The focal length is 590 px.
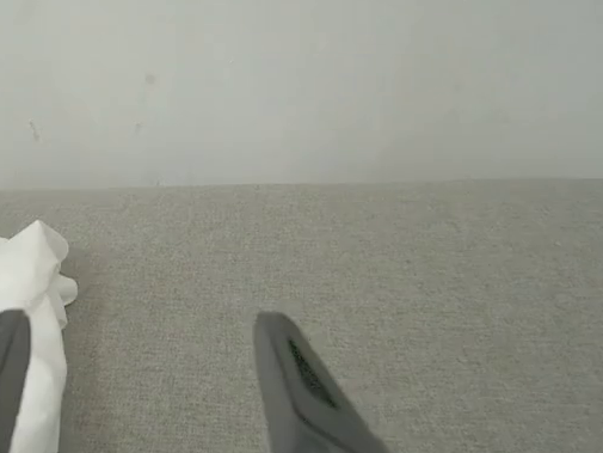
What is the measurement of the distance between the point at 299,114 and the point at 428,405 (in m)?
0.347

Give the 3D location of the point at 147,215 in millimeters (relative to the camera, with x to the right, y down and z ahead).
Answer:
(-109, -8, 416)

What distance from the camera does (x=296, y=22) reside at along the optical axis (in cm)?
52.4

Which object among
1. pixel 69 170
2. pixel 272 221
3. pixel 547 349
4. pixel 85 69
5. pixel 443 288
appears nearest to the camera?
pixel 547 349

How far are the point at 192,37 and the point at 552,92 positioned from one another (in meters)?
0.317

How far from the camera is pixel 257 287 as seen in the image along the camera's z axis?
34.8 centimetres

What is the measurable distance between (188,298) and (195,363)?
2.03 inches

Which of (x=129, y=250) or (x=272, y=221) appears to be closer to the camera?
(x=129, y=250)

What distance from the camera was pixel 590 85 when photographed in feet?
1.921

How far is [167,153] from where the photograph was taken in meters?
0.583

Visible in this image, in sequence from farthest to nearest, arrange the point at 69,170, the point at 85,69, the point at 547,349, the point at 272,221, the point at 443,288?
the point at 69,170, the point at 85,69, the point at 272,221, the point at 443,288, the point at 547,349

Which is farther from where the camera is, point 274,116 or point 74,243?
point 274,116

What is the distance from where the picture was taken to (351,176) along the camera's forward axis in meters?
0.616

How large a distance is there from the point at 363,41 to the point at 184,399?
14.76 inches

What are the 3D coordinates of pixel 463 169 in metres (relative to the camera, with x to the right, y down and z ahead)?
(0.149, -0.054, 0.622)

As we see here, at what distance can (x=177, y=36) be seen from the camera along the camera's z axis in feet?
1.700

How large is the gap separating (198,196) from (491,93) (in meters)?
0.286

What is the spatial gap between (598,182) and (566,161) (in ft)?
0.394

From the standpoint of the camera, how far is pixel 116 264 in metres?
0.357

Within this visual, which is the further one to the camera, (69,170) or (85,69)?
(69,170)

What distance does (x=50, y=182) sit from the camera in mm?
587

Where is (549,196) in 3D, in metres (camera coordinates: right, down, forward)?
(0.171, -0.020, 0.476)

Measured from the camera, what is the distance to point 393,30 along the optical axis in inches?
21.17
